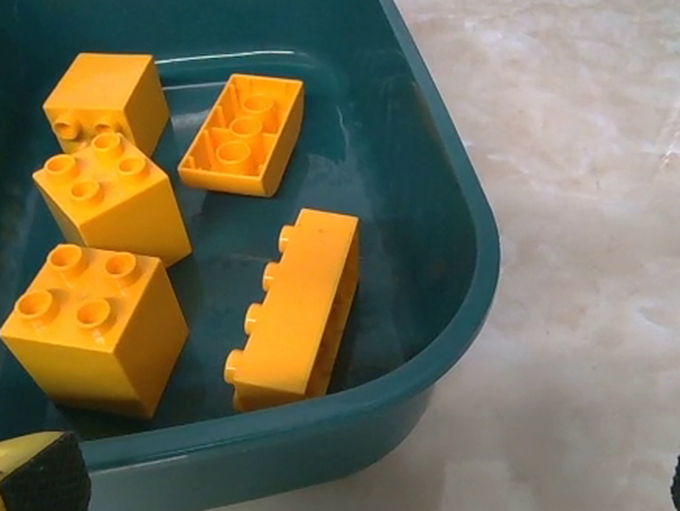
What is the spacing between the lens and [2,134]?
0.240 m

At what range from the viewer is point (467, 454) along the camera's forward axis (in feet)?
0.589

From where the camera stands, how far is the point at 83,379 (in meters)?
0.169

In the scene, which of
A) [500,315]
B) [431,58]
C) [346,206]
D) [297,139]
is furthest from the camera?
[431,58]

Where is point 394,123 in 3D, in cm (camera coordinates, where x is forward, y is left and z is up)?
(22.9, -2.1, 5.0)

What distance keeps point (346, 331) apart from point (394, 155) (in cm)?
7.0

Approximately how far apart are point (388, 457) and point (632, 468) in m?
0.072

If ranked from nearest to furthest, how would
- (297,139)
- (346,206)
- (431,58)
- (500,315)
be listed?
(500,315)
(346,206)
(297,139)
(431,58)

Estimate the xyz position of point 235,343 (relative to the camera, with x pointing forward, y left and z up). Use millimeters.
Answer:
(202, 33, -28)

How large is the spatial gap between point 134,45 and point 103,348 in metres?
0.186

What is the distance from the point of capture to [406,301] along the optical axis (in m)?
0.206

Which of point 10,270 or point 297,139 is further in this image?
point 297,139

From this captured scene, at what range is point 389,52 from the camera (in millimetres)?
223

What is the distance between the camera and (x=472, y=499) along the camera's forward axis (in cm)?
17.1

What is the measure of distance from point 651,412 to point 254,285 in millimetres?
136

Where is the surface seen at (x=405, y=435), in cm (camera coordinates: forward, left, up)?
(17.5, -1.9, -5.1)

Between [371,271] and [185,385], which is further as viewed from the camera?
[371,271]

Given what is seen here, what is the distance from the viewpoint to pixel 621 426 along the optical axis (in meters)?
0.183

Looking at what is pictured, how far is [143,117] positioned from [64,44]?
0.063 metres

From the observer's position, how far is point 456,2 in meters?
0.360

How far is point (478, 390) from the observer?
0.193 metres

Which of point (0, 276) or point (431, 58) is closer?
point (0, 276)

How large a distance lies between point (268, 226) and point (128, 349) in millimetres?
86
